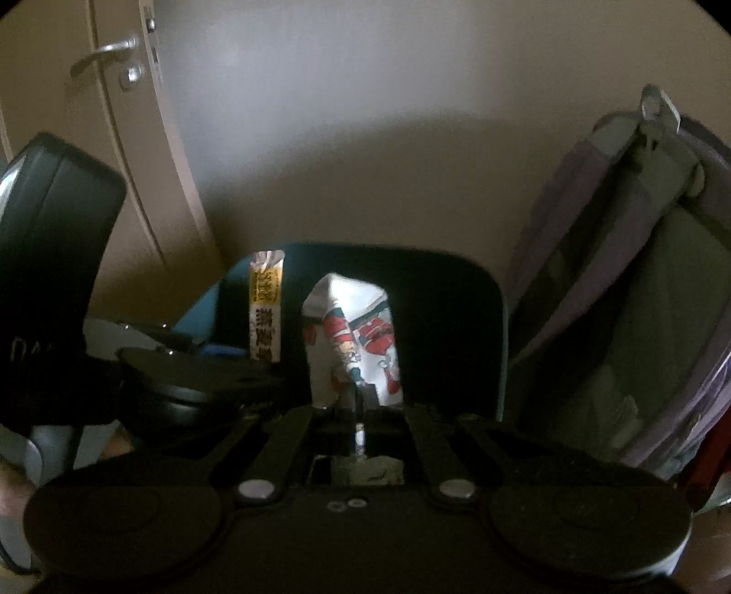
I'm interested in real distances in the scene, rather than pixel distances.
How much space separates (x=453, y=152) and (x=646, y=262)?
316mm

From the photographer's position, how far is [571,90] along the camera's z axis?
298mm

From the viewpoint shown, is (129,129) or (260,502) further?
(129,129)

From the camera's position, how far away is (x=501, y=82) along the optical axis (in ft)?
1.09

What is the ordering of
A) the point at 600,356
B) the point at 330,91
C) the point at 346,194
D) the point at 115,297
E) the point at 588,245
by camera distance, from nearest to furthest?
the point at 600,356 → the point at 588,245 → the point at 330,91 → the point at 346,194 → the point at 115,297

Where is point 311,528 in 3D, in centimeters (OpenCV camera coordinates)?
(-0.8, 3.5, 4.7)

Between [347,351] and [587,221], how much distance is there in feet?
0.88

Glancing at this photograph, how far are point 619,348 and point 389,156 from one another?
1.287 feet

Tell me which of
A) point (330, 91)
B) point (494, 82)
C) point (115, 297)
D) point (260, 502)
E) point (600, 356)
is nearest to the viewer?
point (260, 502)

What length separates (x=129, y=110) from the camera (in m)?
0.41

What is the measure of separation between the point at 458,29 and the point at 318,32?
0.20 meters

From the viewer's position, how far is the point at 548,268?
0.32 meters

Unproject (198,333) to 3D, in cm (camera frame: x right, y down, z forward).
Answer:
(-12.4, 1.7, 24.1)

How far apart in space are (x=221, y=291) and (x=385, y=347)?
0.528 feet

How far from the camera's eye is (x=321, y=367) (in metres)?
0.16

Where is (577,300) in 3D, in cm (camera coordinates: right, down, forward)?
(18.2, -0.8, 24.3)

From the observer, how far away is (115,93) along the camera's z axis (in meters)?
0.39

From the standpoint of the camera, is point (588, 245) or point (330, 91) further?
point (330, 91)

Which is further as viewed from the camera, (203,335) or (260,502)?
(203,335)

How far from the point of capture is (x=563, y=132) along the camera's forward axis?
1.115 feet

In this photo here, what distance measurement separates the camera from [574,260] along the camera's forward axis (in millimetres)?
303

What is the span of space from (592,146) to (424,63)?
24.9 centimetres

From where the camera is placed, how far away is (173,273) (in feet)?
2.13
